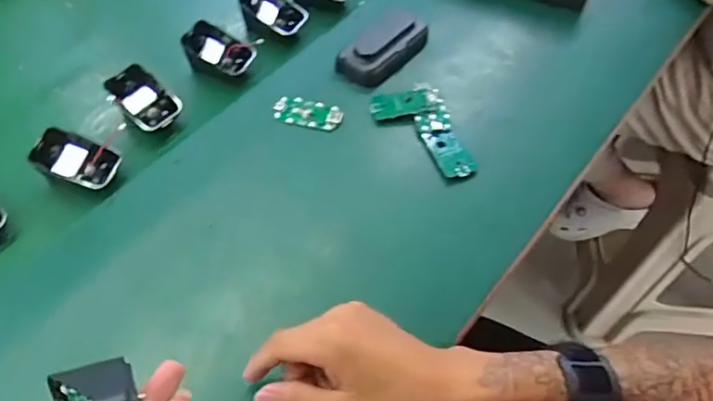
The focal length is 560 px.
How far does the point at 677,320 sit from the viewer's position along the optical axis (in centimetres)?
109.7

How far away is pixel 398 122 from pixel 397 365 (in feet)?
0.86

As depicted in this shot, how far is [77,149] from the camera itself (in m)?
0.49

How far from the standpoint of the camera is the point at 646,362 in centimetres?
38.7

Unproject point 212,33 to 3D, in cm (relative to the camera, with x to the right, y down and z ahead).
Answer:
(-15.0, -17.4, 57.2)

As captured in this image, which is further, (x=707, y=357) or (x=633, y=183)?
(x=633, y=183)

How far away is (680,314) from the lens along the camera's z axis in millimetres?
1083

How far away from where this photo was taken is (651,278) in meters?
0.99

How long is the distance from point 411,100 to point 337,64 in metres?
0.09

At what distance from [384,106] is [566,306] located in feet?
2.63

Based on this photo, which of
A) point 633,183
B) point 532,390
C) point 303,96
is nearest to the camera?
point 532,390

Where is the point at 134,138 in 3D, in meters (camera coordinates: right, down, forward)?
(-0.205, -0.057, 0.502)

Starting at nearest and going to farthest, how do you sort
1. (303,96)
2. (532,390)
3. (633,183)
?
(532,390), (303,96), (633,183)

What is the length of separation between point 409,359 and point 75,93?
441 mm

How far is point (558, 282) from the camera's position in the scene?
1169 mm

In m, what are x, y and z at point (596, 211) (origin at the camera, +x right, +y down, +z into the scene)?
(0.459, 0.021, 1.113)

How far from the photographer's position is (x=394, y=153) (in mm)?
551

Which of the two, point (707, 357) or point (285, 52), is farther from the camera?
point (285, 52)

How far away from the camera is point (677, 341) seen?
116.4 centimetres

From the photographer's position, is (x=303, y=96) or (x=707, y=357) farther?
(x=303, y=96)

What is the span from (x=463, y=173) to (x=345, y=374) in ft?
0.76

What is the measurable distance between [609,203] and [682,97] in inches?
13.16

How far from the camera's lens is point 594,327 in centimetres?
113.3
